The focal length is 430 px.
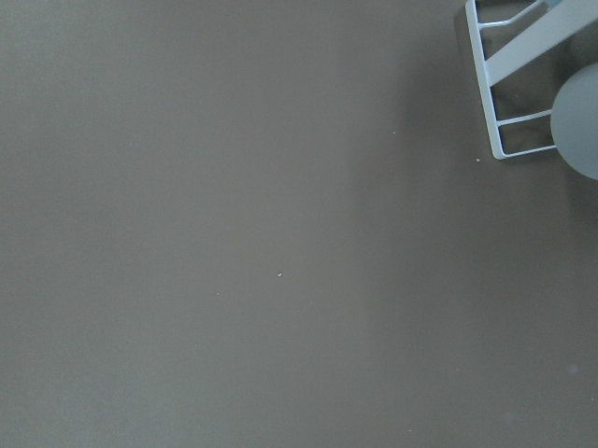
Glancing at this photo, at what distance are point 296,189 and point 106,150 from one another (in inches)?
6.04

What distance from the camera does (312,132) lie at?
0.348 metres

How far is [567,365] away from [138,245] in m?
0.361

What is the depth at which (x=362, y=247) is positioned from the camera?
0.349 m

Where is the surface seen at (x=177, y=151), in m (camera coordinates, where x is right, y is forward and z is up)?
(-0.097, 0.344, 0.059)

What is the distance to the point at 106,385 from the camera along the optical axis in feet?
1.128

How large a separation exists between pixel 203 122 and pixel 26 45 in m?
0.151

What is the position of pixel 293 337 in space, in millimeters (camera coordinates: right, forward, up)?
(-5, 348, -89)

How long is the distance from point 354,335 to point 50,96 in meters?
0.306

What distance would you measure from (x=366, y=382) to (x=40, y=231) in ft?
0.935

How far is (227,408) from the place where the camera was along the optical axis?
34.7 centimetres

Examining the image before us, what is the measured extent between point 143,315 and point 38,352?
0.087 meters

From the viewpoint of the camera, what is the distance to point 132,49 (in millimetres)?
343

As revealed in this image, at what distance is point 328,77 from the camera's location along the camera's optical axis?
0.348m

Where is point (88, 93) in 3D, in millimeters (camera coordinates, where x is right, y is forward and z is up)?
(-166, 342, 105)

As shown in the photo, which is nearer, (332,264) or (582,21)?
(582,21)

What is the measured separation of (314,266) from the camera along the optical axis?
34.8 cm

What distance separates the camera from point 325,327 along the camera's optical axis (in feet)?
1.144

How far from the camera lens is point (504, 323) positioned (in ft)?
1.159

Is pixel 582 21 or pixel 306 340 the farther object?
pixel 306 340
